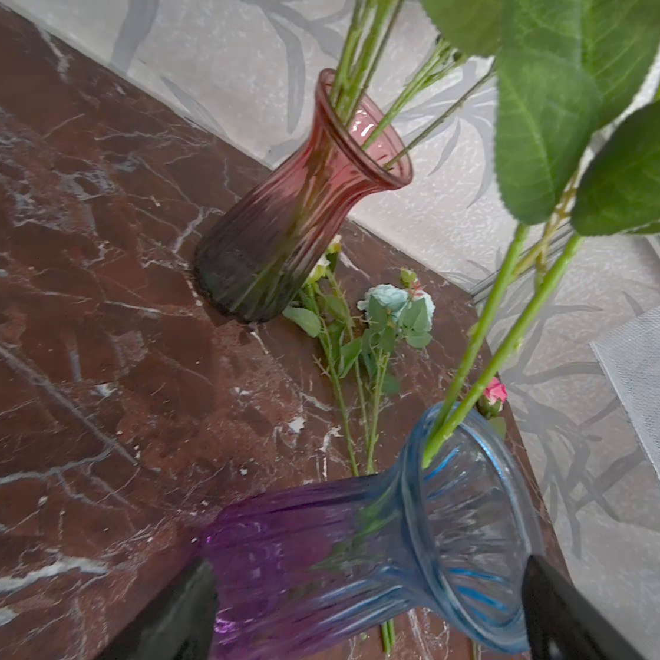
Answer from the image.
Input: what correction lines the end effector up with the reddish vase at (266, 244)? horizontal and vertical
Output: 87 millimeters to the left and 9 millimeters up should do it.
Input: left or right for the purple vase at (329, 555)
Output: The purple vase at (329, 555)? left.
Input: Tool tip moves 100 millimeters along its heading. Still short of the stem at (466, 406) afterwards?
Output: No
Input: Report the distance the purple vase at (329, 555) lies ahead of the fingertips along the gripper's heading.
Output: Something like 82 millimeters.
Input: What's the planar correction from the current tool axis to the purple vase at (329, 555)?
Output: Aligning the claw with the purple vase at (329, 555) in the tool frame takes 19 millimeters to the left and 97 millimeters down.
